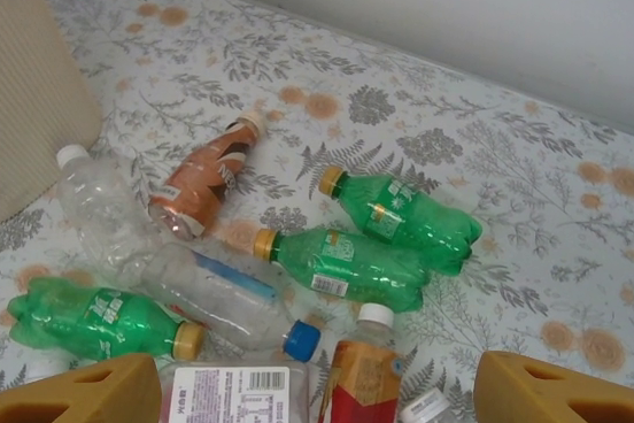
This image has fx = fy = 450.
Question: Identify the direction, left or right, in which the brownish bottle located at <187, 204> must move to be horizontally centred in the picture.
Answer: Right.

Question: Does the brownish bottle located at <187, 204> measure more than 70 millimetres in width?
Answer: No.

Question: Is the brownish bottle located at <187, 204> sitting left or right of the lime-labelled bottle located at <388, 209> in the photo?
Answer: Left.

